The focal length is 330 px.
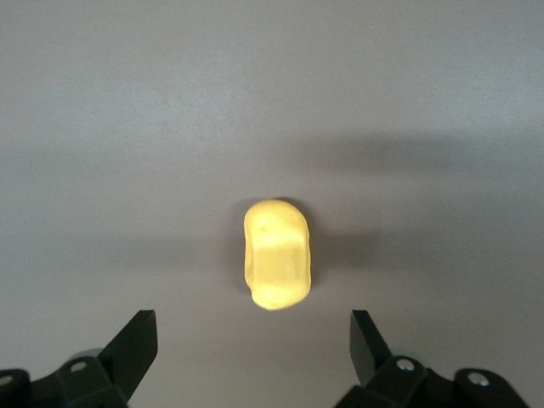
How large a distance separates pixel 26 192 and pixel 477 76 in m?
0.400

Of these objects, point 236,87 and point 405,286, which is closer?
point 236,87

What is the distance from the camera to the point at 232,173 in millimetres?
284

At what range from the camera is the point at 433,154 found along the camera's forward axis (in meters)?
0.268

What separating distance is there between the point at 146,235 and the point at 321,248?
0.525 ft

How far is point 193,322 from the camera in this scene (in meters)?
0.317

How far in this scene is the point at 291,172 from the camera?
0.919 ft

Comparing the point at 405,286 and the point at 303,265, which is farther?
the point at 405,286

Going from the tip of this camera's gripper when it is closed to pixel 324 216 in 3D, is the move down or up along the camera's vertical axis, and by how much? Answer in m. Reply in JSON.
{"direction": "up", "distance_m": 0.055}

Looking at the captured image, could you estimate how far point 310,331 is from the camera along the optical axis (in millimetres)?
310

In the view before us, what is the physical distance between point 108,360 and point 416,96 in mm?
265

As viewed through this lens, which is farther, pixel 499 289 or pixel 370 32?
pixel 499 289

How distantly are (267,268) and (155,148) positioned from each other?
14.2 cm

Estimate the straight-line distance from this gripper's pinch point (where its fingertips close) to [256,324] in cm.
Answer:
15.7

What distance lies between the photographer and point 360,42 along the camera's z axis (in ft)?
0.836

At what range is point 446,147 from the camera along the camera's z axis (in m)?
0.266

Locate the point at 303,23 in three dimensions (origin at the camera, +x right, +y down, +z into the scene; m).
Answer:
(0.023, -0.144, 0.255)

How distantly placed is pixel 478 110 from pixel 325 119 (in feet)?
0.393

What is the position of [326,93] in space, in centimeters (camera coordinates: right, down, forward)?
(4.2, -9.2, 26.5)

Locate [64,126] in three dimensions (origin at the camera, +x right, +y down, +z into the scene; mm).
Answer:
(-185, -71, 286)

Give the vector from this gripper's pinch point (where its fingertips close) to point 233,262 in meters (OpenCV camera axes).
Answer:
(-0.027, -0.012, 0.137)

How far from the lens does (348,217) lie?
11.20 inches

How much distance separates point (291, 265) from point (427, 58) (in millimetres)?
192

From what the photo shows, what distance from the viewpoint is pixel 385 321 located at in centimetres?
30.2

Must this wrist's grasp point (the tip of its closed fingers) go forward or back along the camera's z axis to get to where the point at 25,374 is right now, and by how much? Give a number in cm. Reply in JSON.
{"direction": "back", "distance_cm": 6.3}
